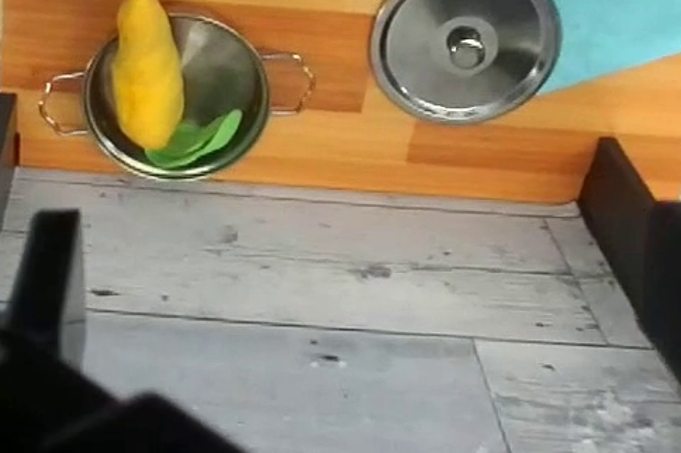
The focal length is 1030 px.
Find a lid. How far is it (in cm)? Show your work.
Position in the image: (465, 45)
Opposite edges: (373, 33), (559, 47)
Apparent size = sqrt((559 - 373)^2 + (47 - 33)^2) = 187 px
Actual size: about 9.6 cm
Distance = focal length * actual size / apparent size = 1030 * 9.6 / 187 = 52.9 cm
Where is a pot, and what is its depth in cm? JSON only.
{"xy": [221, 62], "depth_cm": 55.0}
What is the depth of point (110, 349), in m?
0.461
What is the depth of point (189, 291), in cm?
50.3
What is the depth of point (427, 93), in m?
0.562
